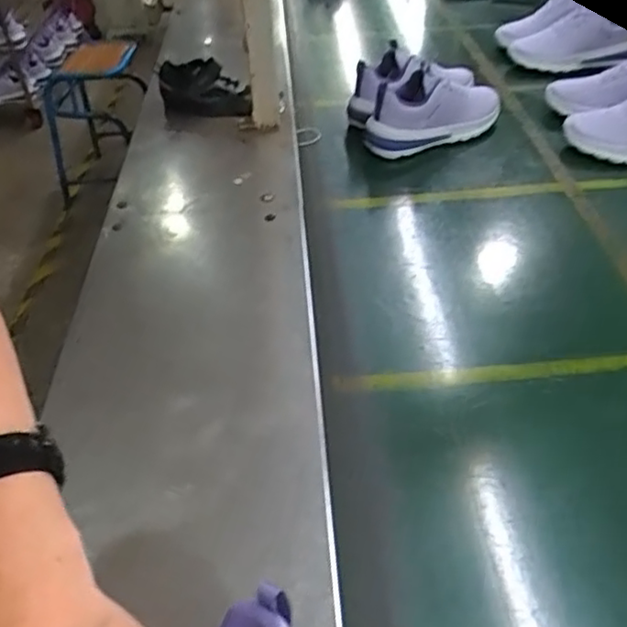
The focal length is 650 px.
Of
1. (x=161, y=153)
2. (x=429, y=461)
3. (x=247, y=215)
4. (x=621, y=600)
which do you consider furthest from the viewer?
(x=161, y=153)

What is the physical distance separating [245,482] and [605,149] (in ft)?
2.657

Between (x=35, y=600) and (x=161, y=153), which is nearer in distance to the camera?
(x=35, y=600)

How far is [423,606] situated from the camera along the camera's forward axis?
0.495 metres

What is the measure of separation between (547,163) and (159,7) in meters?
1.742

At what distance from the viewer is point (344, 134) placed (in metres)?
0.980

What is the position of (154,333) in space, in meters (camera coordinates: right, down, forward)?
(-0.193, 0.024, 0.783)

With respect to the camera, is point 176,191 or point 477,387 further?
point 176,191

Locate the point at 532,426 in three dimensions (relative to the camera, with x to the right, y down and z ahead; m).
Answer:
(0.207, 0.107, 0.613)

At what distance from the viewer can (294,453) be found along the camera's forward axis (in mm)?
544

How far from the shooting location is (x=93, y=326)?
761 mm

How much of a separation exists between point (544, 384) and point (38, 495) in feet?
1.657

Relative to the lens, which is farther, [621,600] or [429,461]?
[429,461]

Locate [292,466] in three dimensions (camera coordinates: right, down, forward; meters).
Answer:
(-0.017, 0.127, 0.537)

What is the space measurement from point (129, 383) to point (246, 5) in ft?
1.564

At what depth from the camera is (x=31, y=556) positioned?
0.918 feet

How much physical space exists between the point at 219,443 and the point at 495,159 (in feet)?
2.371

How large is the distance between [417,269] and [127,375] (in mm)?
362

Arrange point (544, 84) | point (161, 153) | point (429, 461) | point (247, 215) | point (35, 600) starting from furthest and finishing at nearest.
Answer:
point (544, 84), point (161, 153), point (247, 215), point (429, 461), point (35, 600)

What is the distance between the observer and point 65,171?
6.453 ft

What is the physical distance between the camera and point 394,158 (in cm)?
99.9

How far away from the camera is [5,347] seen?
1.073 feet

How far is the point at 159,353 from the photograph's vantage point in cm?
75.0
